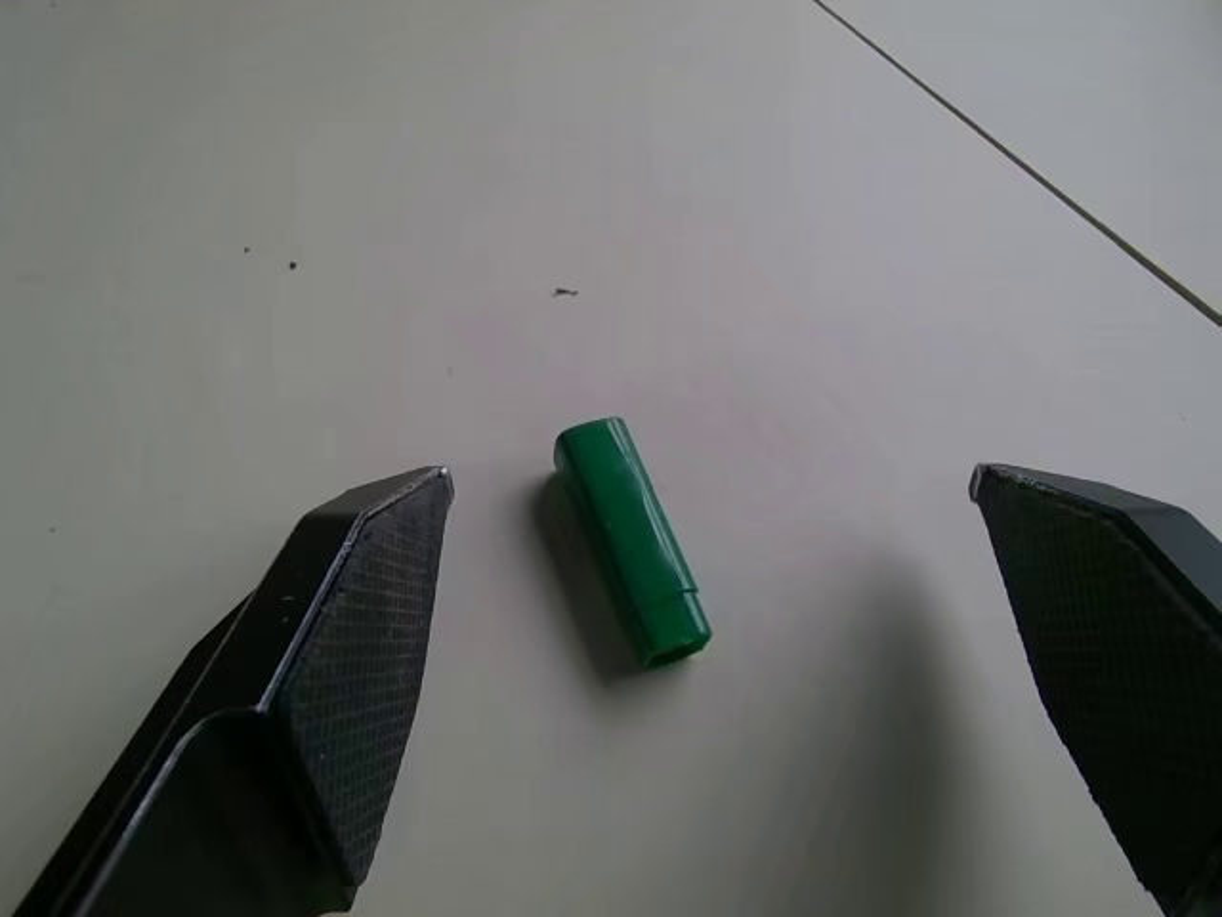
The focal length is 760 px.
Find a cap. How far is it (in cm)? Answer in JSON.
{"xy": [634, 543], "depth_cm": 10.0}
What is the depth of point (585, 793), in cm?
9.2
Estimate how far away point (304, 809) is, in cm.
6.1
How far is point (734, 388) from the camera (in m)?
0.132
